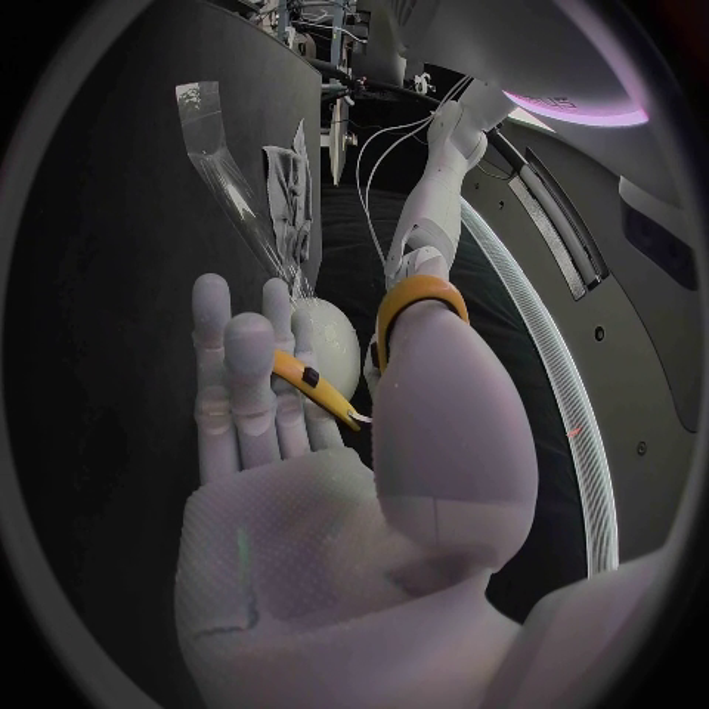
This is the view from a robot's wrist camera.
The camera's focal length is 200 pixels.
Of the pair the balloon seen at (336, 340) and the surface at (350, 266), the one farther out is the surface at (350, 266).
